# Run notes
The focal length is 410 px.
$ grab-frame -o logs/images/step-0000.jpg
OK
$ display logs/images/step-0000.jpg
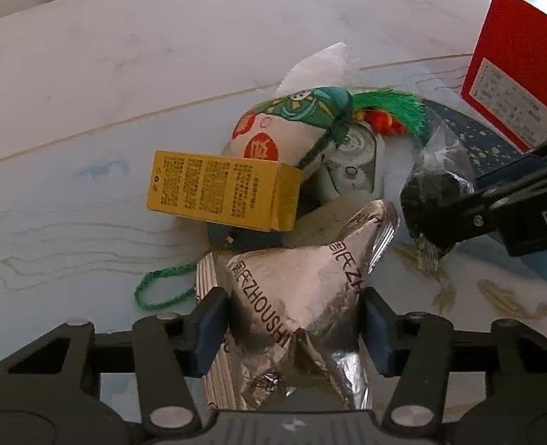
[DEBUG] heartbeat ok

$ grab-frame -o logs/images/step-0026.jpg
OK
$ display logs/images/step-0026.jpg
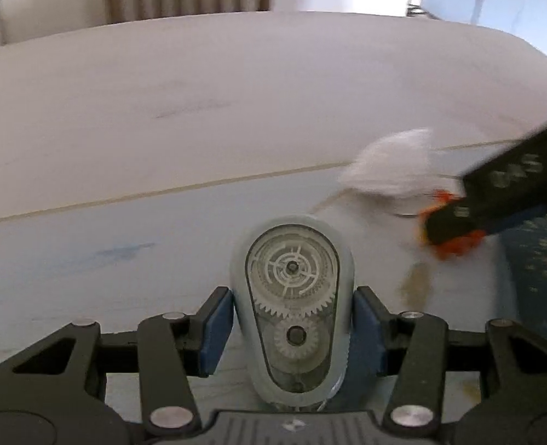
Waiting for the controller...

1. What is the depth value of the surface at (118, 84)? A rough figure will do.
332 millimetres
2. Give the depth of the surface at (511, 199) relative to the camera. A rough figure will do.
121 millimetres
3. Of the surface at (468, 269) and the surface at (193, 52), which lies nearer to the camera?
The surface at (468, 269)
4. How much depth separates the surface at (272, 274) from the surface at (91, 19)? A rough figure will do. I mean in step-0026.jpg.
799 millimetres
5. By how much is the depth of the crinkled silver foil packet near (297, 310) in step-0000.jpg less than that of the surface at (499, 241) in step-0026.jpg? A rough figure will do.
104 millimetres
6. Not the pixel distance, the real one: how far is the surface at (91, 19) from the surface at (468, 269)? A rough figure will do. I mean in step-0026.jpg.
1131 millimetres
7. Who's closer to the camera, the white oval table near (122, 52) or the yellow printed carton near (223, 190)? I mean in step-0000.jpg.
The yellow printed carton
